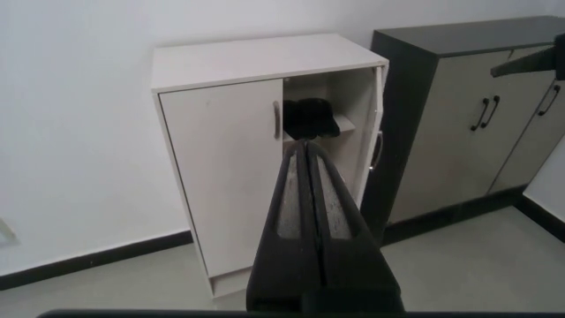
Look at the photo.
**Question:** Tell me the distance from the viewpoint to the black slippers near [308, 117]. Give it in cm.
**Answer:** About 96.6 centimetres

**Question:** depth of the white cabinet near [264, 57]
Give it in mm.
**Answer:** About 763 millimetres

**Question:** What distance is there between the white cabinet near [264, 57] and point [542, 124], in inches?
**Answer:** About 48.5 inches

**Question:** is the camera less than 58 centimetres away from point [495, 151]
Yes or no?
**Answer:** No

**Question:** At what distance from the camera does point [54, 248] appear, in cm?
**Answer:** About 114.9 centimetres

